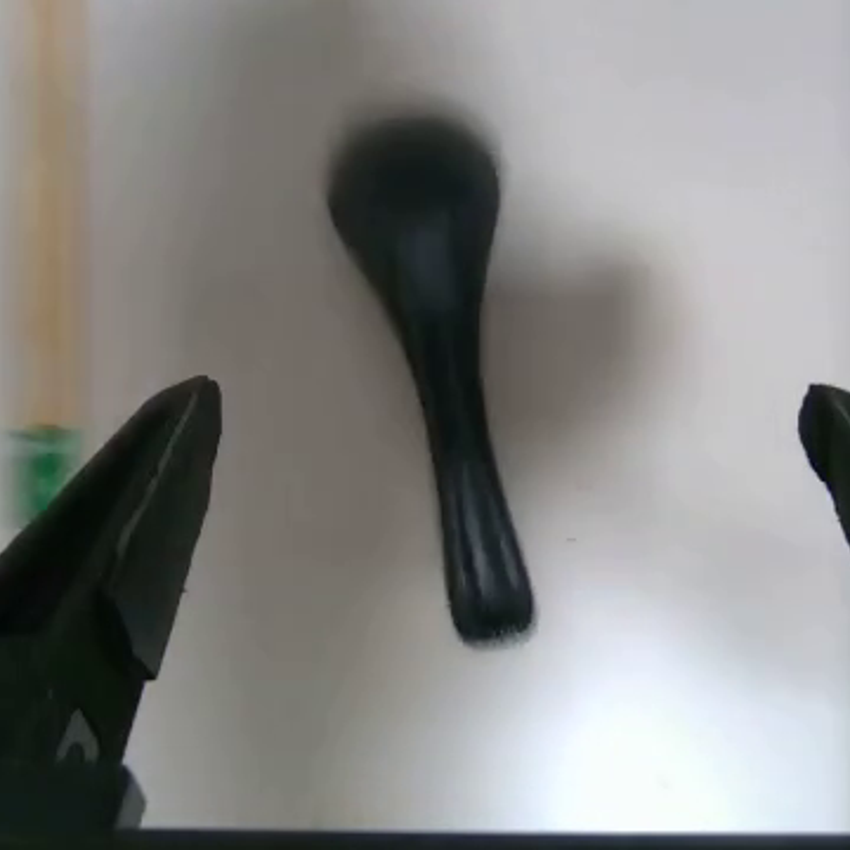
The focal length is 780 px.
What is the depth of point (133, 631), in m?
0.094
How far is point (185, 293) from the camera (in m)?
0.222
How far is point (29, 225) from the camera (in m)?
0.218
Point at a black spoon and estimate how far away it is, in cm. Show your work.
Position in the image: (445, 378)
Opposite edges: (408, 115), (446, 595)
Apparent span = √((446 - 408)² + (595 - 115)²) = 482 px
Real span ≈ 13.8 cm
Distance = focal length · real span / apparent span = 780 · 13.8 / 482 = 22.3 cm
